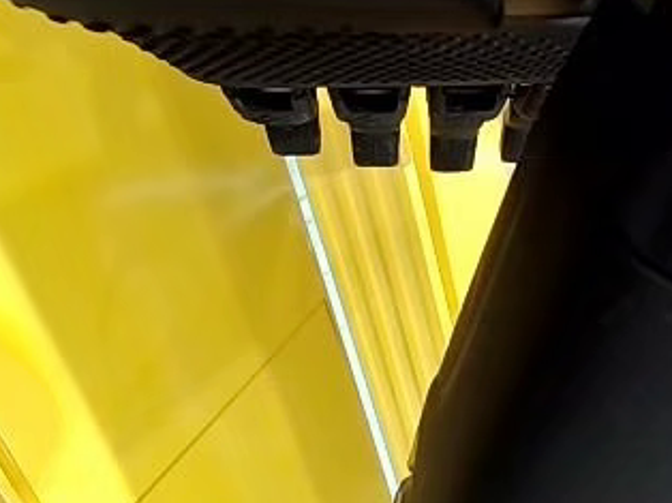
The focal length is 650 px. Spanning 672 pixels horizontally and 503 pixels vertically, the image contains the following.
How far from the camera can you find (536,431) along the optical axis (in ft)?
0.25

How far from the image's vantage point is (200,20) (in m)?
0.10

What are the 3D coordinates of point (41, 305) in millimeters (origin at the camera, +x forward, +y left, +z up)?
(500, 207, -37)

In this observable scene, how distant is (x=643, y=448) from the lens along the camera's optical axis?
0.07 meters

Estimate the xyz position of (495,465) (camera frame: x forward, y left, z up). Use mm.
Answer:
(81, -20, -27)

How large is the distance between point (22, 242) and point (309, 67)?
0.45 m

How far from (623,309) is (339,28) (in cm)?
5.4

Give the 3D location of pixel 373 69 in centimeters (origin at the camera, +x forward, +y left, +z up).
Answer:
(9.0, -0.5, 2.6)

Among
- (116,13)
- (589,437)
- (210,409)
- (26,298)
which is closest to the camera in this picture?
(589,437)

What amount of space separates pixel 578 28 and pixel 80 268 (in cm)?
50.6

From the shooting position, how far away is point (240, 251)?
663 mm

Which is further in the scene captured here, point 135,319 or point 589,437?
point 135,319

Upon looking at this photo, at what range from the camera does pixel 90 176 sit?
0.53 m

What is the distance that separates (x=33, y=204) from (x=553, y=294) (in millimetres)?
492

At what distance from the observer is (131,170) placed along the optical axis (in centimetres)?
56.1

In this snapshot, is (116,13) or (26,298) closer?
(116,13)

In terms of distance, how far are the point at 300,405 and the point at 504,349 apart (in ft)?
2.25

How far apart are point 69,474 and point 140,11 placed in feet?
1.58

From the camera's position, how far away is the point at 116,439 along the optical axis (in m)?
0.55

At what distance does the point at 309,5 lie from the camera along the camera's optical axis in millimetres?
90

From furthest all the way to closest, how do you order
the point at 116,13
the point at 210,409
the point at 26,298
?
the point at 210,409
the point at 26,298
the point at 116,13

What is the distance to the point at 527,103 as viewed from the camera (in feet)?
0.32
